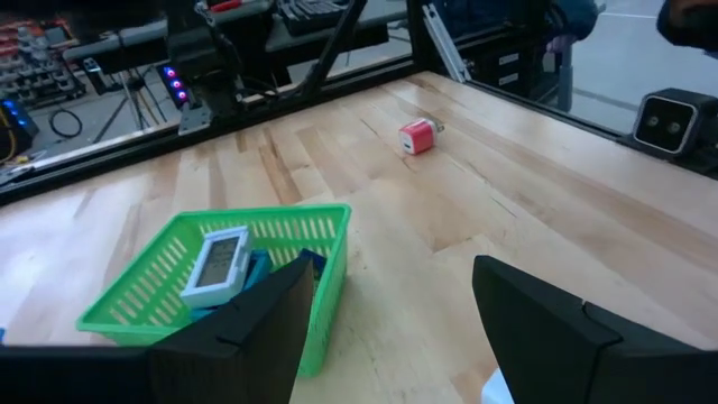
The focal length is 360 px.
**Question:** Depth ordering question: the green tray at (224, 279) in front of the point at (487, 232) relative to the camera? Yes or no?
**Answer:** Yes

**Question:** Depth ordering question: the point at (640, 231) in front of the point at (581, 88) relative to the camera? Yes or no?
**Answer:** Yes

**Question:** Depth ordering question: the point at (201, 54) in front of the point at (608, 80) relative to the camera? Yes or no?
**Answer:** Yes

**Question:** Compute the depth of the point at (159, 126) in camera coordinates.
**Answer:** 63.7 cm

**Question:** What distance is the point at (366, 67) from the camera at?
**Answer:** 66.3 cm

